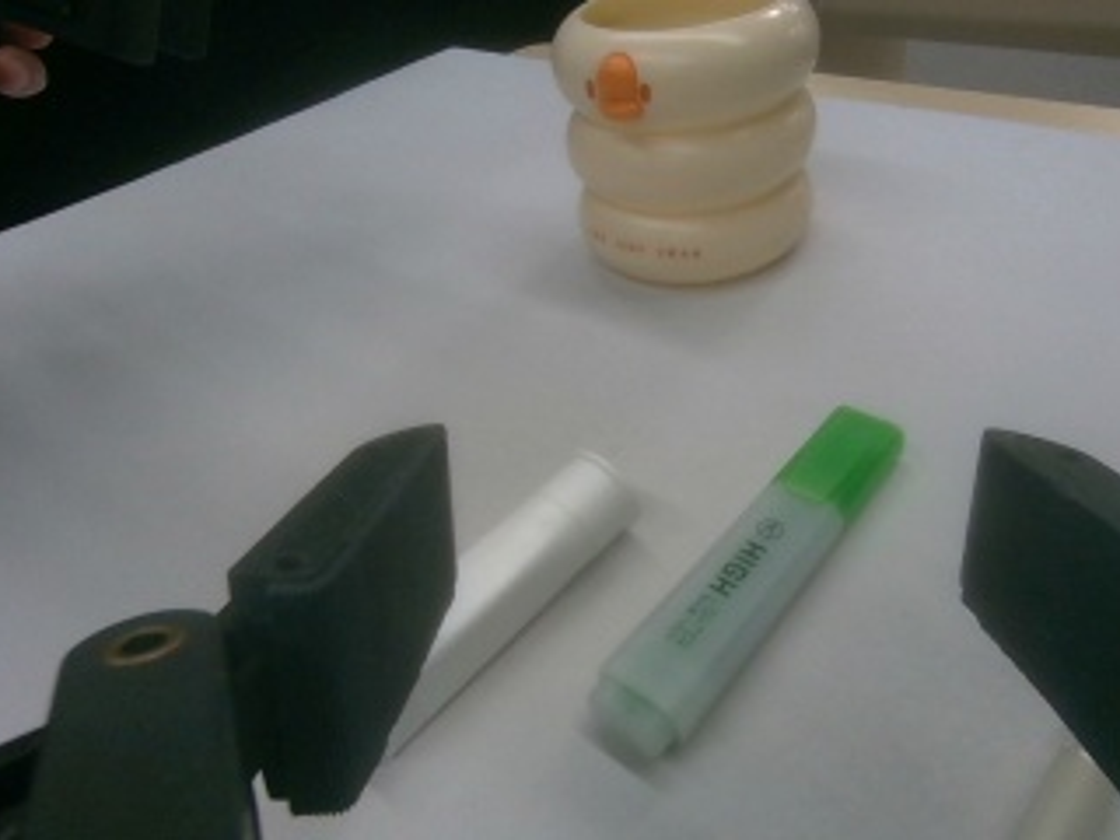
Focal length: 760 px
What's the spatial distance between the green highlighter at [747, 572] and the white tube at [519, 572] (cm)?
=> Just about 5.7 centimeters.
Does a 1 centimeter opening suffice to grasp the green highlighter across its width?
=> no
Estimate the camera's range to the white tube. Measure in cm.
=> 19.2 centimeters.
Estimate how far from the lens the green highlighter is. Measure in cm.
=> The depth is 19.1 centimeters.
